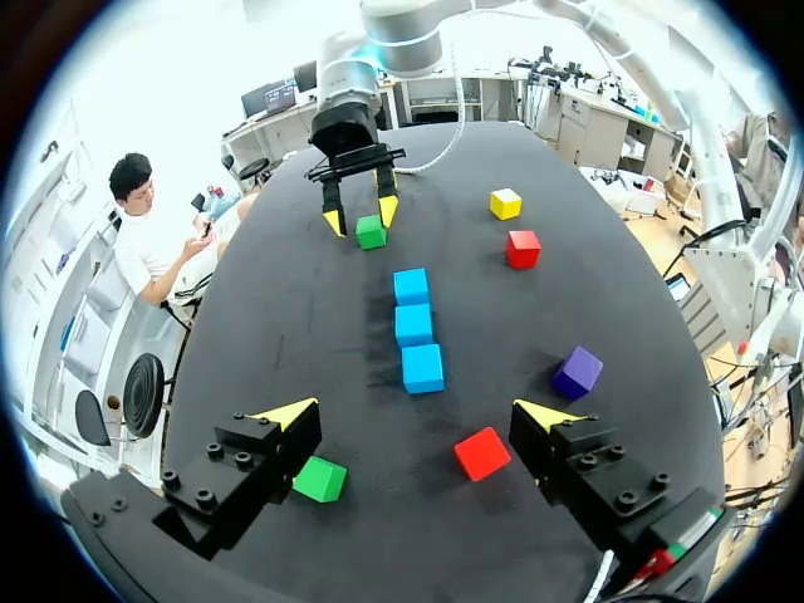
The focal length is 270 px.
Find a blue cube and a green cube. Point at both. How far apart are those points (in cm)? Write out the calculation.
Blue cube: at (422, 371), depth ≈ 19.6 cm
Green cube: at (319, 480), depth ≈ 15.4 cm
Difference across the image ≈ 10.8 cm
Depth difference = 19.6 − 15.4 = 4.2 cm
Straight-line distance = √(difference across the image² + depth difference²) = √(10.8² + 4.2²) = 11.6 cm
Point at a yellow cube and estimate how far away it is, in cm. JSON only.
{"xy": [506, 204], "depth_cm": 30.8}
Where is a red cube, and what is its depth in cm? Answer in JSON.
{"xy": [523, 250], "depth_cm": 25.9}
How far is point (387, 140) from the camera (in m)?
0.557
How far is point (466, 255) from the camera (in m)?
0.300
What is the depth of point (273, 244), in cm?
36.6
